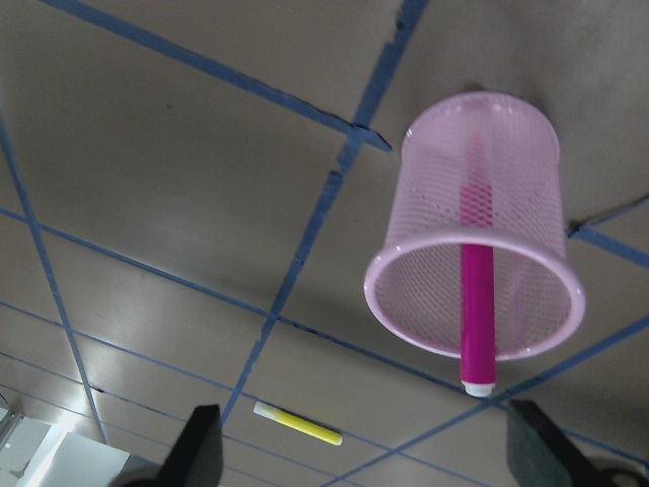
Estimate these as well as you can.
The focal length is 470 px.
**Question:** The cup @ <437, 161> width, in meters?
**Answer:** 0.08 meters

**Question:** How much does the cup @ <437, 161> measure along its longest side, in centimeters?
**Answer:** 14 centimeters

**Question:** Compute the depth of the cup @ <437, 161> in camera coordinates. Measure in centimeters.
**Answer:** 21 centimeters

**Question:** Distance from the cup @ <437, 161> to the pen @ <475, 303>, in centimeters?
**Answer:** 6 centimeters

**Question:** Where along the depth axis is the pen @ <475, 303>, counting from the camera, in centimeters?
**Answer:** 21 centimeters

